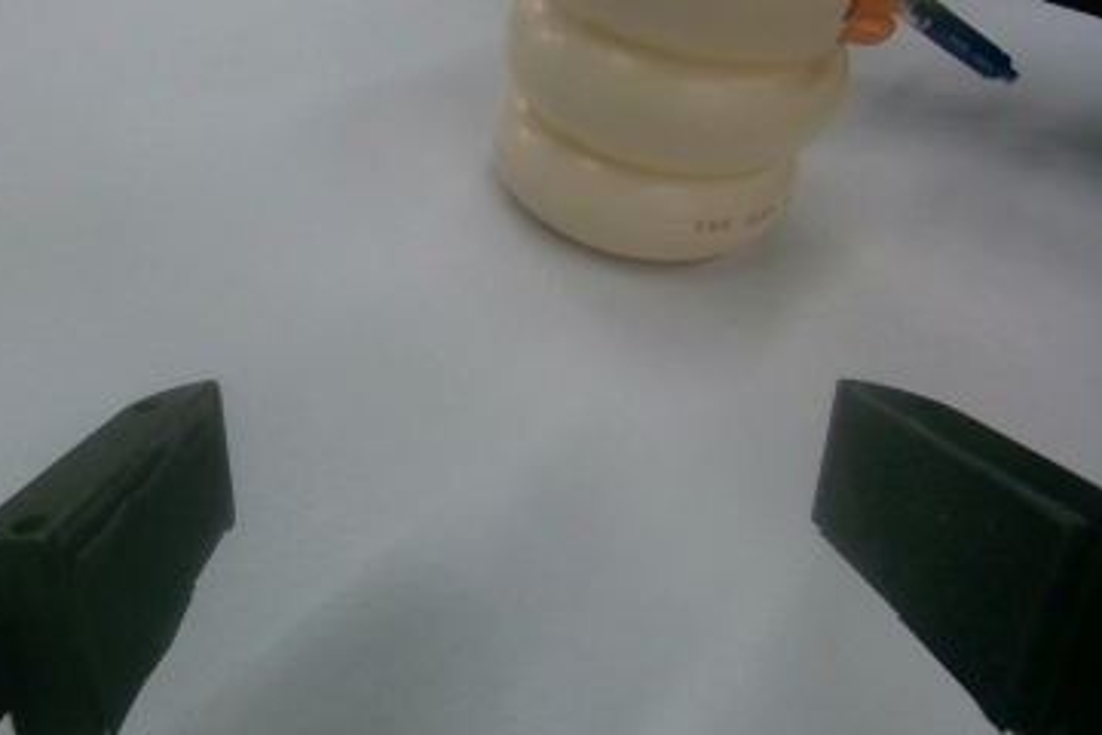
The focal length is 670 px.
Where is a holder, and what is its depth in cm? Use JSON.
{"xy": [665, 139], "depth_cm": 17.8}
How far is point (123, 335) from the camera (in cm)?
17.7
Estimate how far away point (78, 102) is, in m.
0.247
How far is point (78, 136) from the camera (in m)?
0.234
